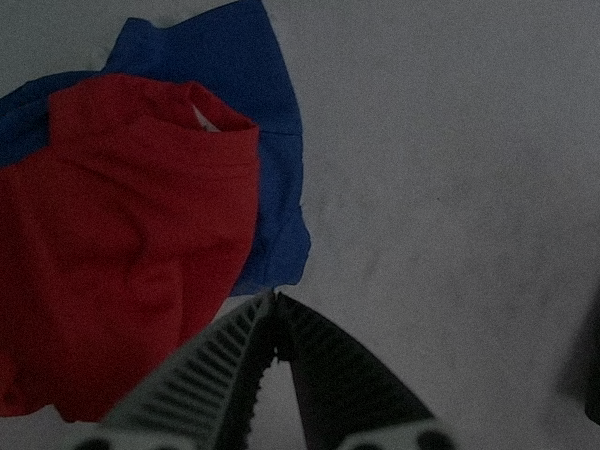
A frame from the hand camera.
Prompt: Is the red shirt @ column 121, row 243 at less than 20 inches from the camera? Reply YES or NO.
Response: YES.

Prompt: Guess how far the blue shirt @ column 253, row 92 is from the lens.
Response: 10.7 inches.

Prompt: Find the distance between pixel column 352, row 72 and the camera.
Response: 11.7 inches.

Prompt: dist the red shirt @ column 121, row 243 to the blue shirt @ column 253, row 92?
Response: 4.8 inches.

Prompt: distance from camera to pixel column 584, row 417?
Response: 10.8 inches.

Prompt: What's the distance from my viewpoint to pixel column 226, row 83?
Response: 10.8 inches.

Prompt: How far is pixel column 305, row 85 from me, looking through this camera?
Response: 11.8 inches.

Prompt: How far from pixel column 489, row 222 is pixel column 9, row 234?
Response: 11.1 inches.

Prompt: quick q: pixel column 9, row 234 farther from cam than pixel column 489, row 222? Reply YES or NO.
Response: NO.

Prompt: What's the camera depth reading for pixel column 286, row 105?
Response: 10.7 inches.

